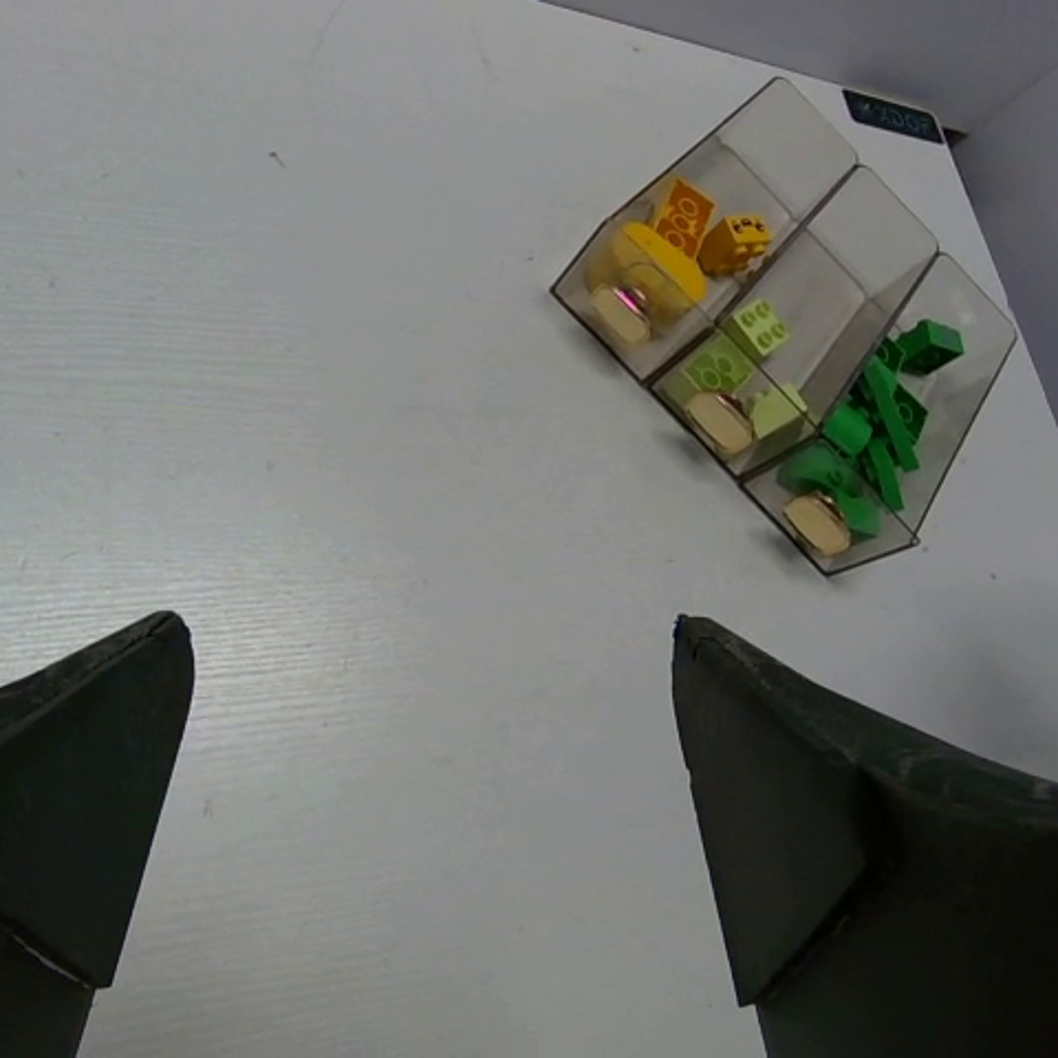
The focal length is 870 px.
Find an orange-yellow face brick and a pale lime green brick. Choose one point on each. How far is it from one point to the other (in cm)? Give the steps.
Orange-yellow face brick: pixel (737, 241), depth ≈ 52.9 cm
Pale lime green brick: pixel (752, 318), depth ≈ 52.8 cm
Gap across the image ≈ 4.9 cm
Depth gap = 52.9 − 52.8 = 0.1 cm
Total distance = √(gap across the image² + depth gap²) = √(4.9² + 0.1²) = 4.9 cm
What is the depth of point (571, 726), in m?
0.416
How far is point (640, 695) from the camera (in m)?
0.437
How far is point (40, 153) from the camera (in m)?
0.407
